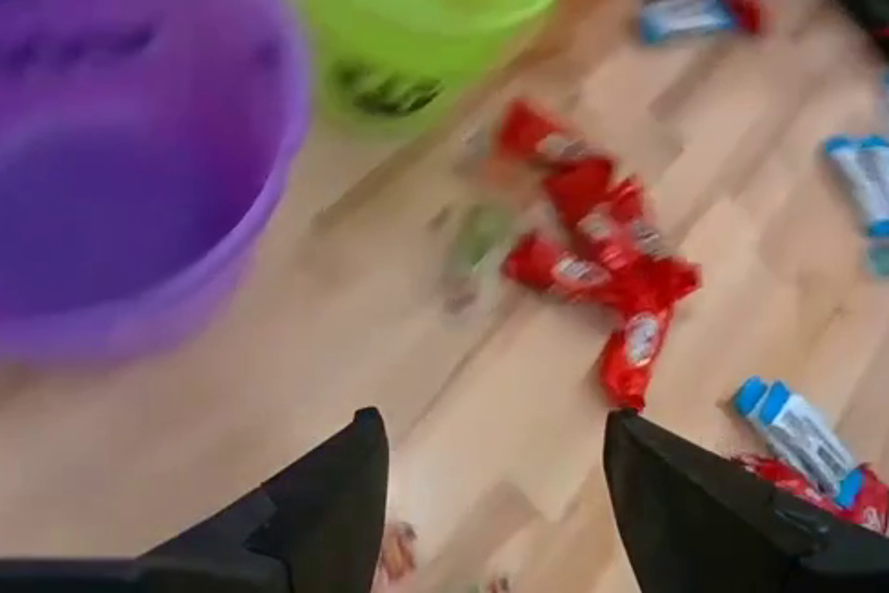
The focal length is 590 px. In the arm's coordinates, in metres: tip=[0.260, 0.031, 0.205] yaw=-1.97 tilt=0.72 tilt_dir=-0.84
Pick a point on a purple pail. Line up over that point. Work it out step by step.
Purple pail: pixel (59, 164)
Going straight down, the gripper lands at: (321, 484)
Gap right in the picture ≈ -0.138 m
Gap up in the picture ≈ 0.147 m
Picture right, in the arm's axes = (cos(yaw), sin(yaw)) = (cos(-1.97), sin(-1.97)) = (-0.389, -0.921)
Picture up, in the arm's axes = (-sin(yaw), cos(yaw)) = (0.921, -0.389)
Move = gap right × picture right + gap up × picture up = -0.138 × (-0.389, -0.921) + 0.147 × (0.921, -0.389) = (0.189, 0.070) m
New position = tip + move = (0.260, 0.031) + (0.189, 0.070) = (0.449, 0.101) m
Distance to move = √(0.189² + 0.070²) = 0.202 m
Lined up already (within 0.02 m)? 0.202 ≥ 0.02, so no
